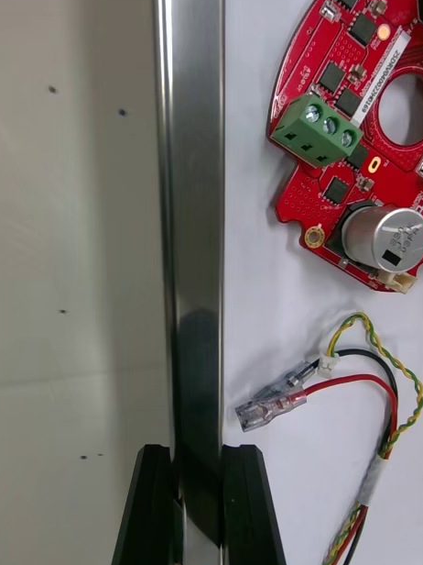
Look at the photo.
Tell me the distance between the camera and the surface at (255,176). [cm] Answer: It's roughly 11.7 centimetres from the lens.
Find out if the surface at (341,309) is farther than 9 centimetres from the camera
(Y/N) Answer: Y.
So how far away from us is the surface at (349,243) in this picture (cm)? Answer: Approximately 13.1 centimetres.
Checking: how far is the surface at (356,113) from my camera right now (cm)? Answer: 11.8 centimetres from the camera.
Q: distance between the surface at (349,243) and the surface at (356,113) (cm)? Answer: Estimated: 4.3 centimetres.
